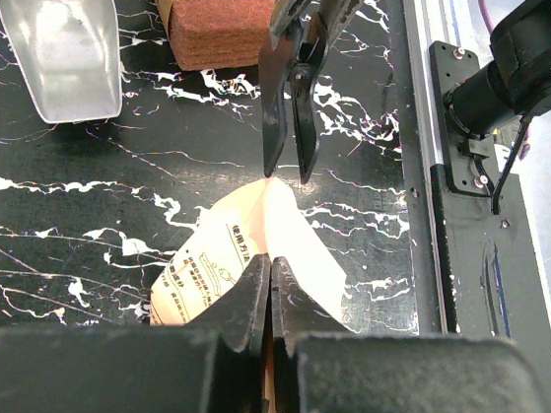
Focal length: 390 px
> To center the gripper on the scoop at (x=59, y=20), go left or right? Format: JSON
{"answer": "left"}
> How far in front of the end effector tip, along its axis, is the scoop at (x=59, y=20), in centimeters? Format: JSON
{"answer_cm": 25.0}
